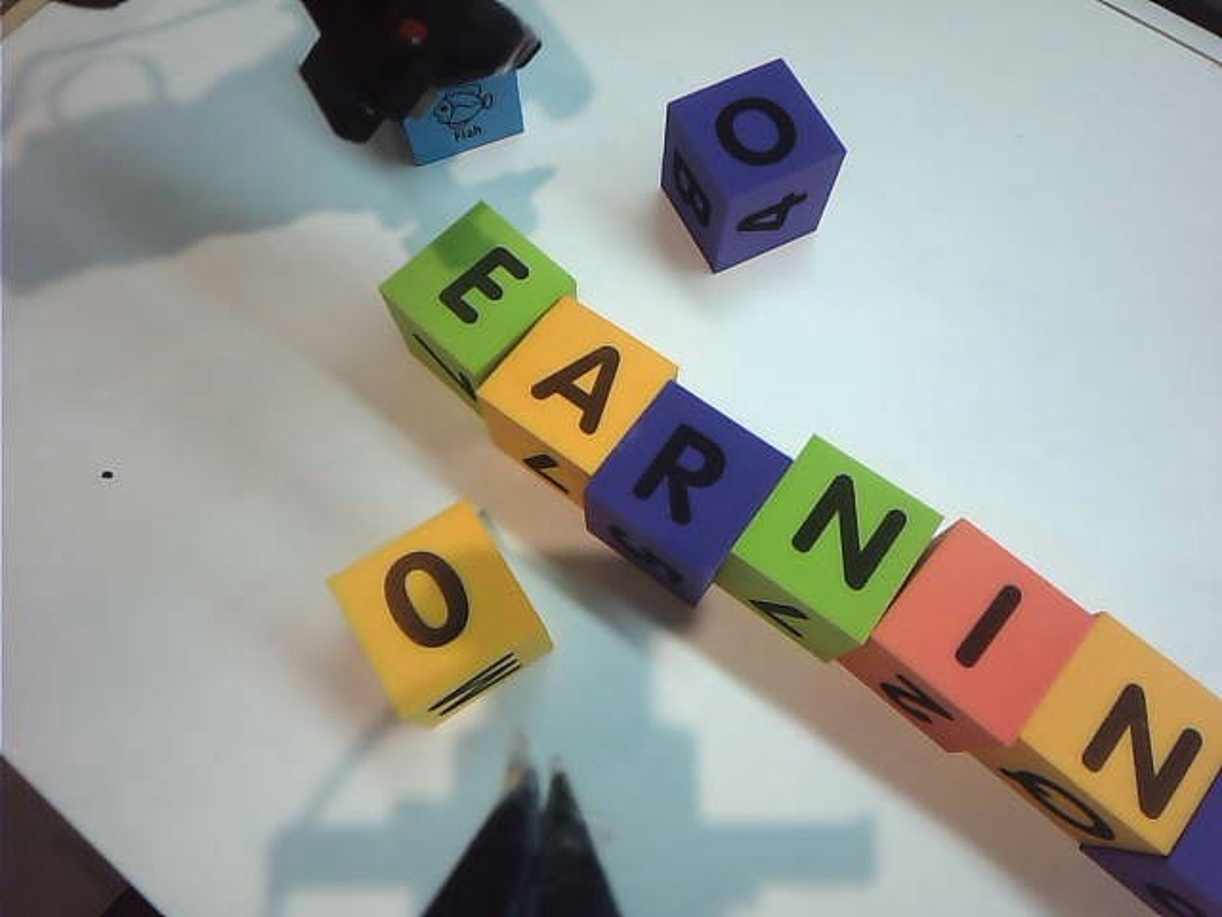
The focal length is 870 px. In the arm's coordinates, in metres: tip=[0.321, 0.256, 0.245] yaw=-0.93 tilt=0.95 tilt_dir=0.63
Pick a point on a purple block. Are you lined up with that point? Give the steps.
Purple block: at (753, 157)
Where the gripper would land, going straight down: (584, 816)
Gap right in the picture: about 0.054 m
Gap up in the picture: about 0.225 m
Picture right, in the arm's axes = (cos(yaw), sin(yaw)) = (cos(-0.93), sin(-0.93)) = (0.598, -0.802)
Picture up, in the arm's axes = (-sin(yaw), cos(yaw)) = (0.802, 0.598)
Move = gap right * picture right + gap up * picture up = 0.054 * (0.598, -0.802) + 0.225 * (0.802, 0.598) = (0.213, 0.091) m
Target = tip + move = (0.321, 0.256) + (0.213, 0.091) = (0.534, 0.347) m
Length of the move = sqrt(0.213^2 + 0.091^2) = 0.232 m
Lined up (within 0.02 m)? 0.232 >= 0.02, so no
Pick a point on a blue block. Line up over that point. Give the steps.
Blue block: at (468, 115)
Where the gripper would land, going straight down: (584, 816)
Gap right in the picture: about -0.059 m
Gap up in the picture: about 0.269 m
Picture right, in the arm's axes = (cos(yaw), sin(yaw)) = (cos(-0.93), sin(-0.93)) = (0.598, -0.802)
Picture up, in the arm's axes = (-sin(yaw), cos(yaw)) = (0.802, 0.598)
Move = gap right * picture right + gap up * picture up = -0.059 * (0.598, -0.802) + 0.269 * (0.802, 0.598) = (0.180, 0.208) m
Target = tip + move = (0.321, 0.256) + (0.180, 0.208) = (0.501, 0.464) m
Length of the move = sqrt(0.180^2 + 0.208^2) = 0.275 m
Already lined up (within 0.02 m)? 0.275 >= 0.02, so no
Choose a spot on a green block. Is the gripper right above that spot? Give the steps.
Green block: at (829, 549)
Where the gripper would land, going straight down: (584, 816)
Gap right in the picture: about 0.068 m
Gap up in the picture: about 0.071 m
Picture right, in the arm's axes = (cos(yaw), sin(yaw)) = (cos(-0.93), sin(-0.93)) = (0.598, -0.802)
Picture up, in the arm's axes = (-sin(yaw), cos(yaw)) = (0.802, 0.598)
Move = gap right * picture right + gap up * picture up = 0.068 * (0.598, -0.802) + 0.071 * (0.802, 0.598) = (0.098, -0.012) m
Target = tip + move = (0.321, 0.256) + (0.098, -0.012) = (0.419, 0.244) m
Length of the move = sqrt(0.098^2 + (-0.012)^2) = 0.099 m
Lined up (within 0.02 m)? 0.099 >= 0.02, so no
